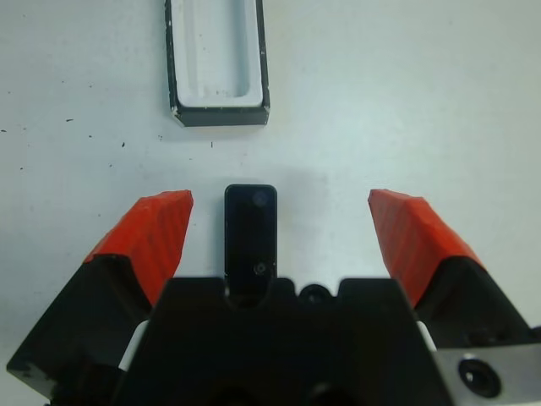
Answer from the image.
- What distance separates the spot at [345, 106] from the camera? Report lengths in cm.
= 16.0
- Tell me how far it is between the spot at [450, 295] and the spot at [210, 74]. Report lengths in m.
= 0.151
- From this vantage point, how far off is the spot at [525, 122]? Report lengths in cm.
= 18.1
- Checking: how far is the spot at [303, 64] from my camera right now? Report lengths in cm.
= 15.4
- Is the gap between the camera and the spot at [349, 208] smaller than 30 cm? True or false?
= true
